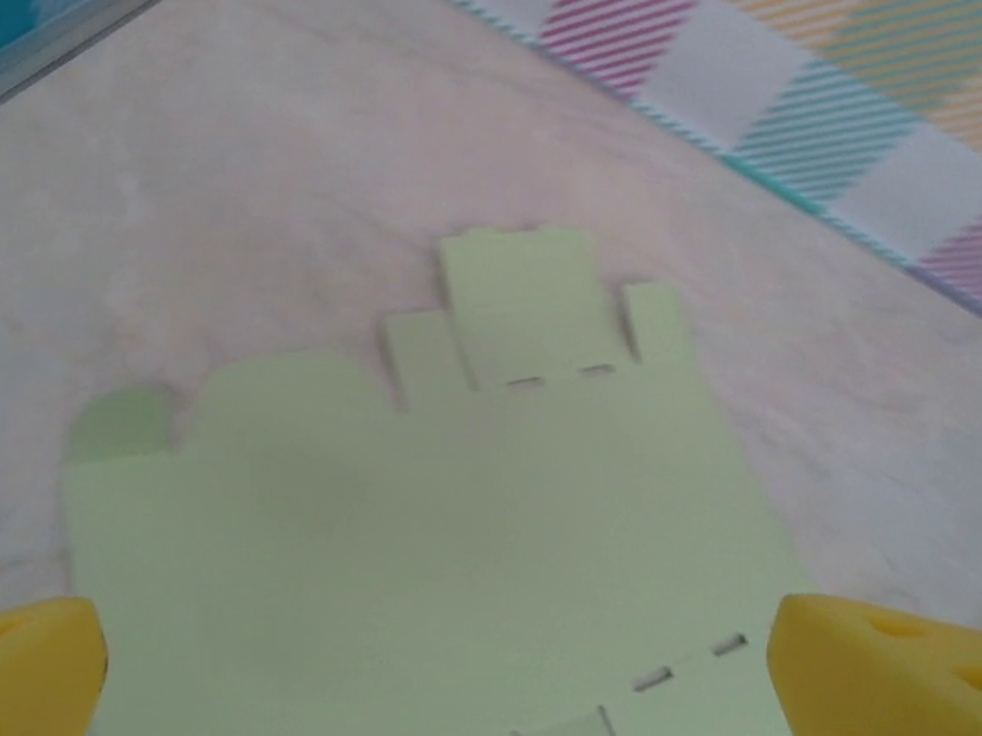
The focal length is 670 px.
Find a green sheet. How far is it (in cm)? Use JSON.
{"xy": [441, 532], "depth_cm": 28.5}
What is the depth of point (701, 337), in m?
0.394
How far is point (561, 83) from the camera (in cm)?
47.7
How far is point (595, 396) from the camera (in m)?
0.346
